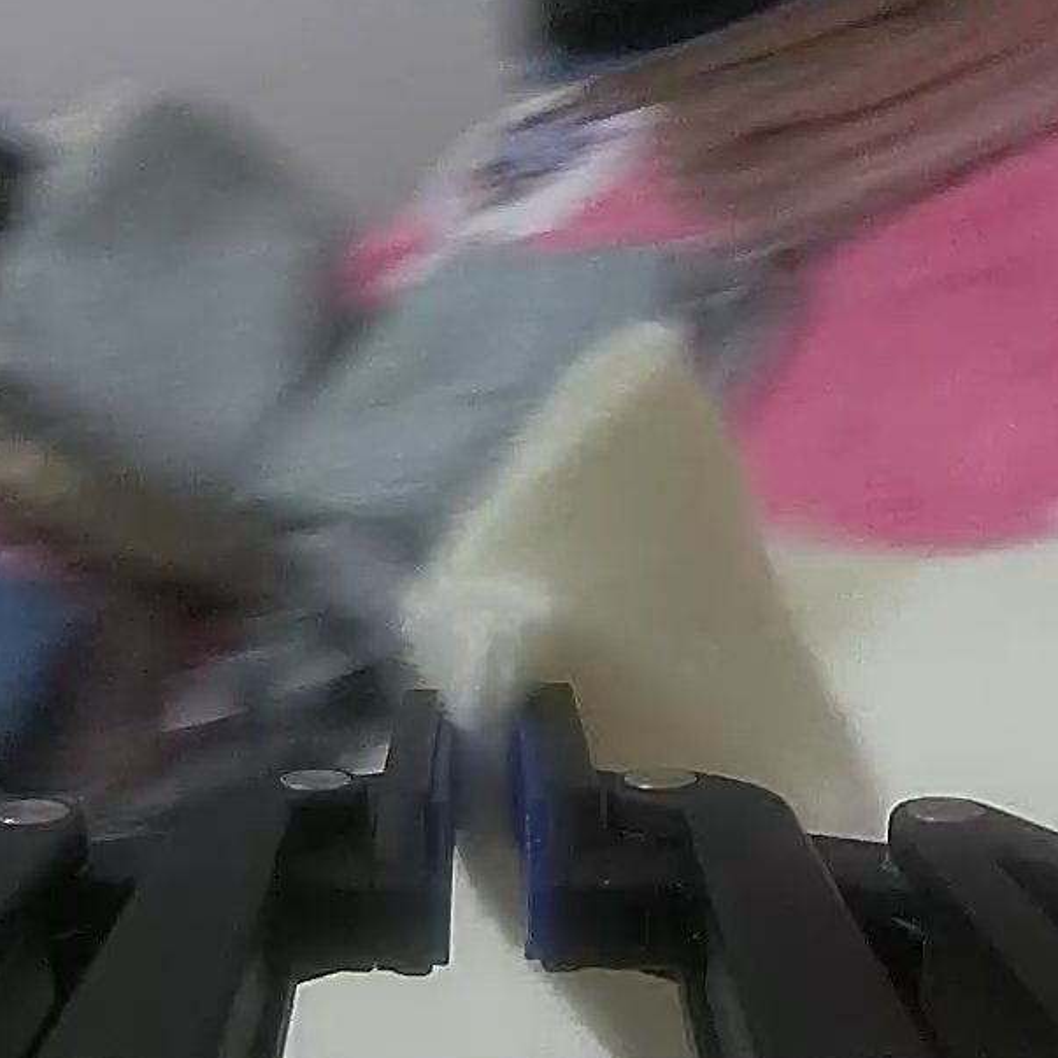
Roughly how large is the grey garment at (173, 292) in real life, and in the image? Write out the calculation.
True size ≈ 15.7 cm
Opposite edges: (24, 213), (317, 369)
Size in the image = √((317 - 24)² + (369 - 213)²) = 332 px
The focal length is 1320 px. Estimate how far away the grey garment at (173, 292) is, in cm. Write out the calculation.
Distance = focal length · true size / size in the image = 1320 · 15.7 / 332 = 62.4 cm
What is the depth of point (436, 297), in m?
0.61
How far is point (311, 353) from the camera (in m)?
0.60
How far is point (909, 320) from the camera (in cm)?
45.9
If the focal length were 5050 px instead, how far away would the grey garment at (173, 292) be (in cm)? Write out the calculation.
Distance = focal length · true size / size in the image = 5050 · 15.7 / 332 = 238.8 cm
